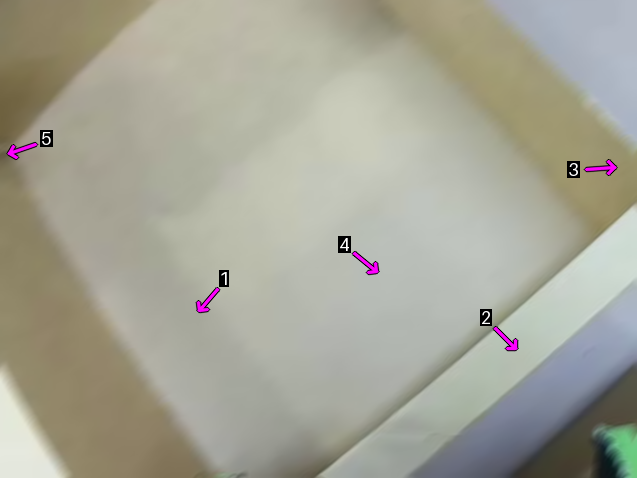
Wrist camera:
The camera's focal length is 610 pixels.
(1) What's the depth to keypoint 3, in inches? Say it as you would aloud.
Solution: seven inches
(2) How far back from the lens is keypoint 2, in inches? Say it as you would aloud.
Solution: five inches
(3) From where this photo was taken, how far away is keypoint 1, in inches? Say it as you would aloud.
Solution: ten inches
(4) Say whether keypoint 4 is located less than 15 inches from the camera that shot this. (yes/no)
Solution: yes
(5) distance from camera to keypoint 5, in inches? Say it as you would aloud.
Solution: twelve inches
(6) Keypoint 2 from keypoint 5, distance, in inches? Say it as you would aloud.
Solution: eleven inches
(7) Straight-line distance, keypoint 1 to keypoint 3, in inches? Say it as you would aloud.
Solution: seven inches
